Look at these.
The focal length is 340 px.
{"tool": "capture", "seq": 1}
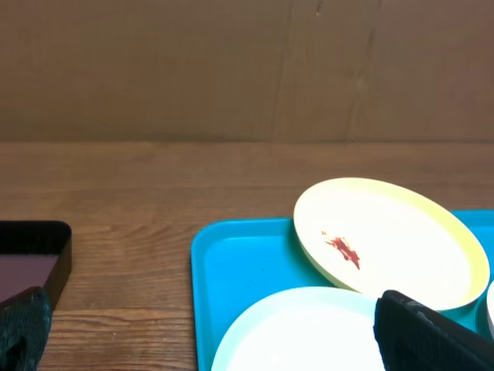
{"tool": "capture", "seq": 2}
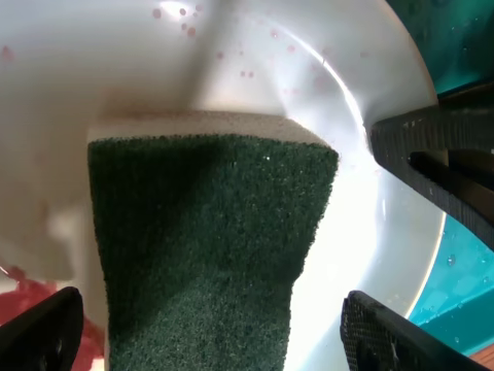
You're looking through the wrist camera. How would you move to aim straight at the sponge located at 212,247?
0.1 cm right and 2.5 cm up, then it's aligned.
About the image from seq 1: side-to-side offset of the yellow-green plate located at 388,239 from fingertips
My estimate is 19.4 cm right.
